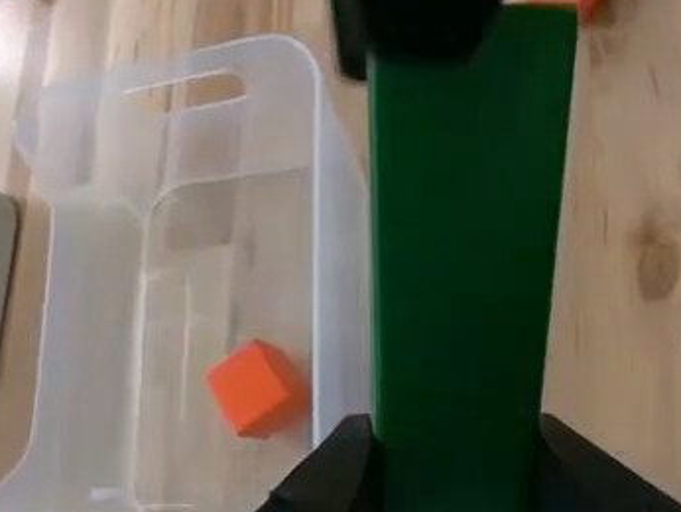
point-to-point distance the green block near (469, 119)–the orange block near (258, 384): 8 inches.
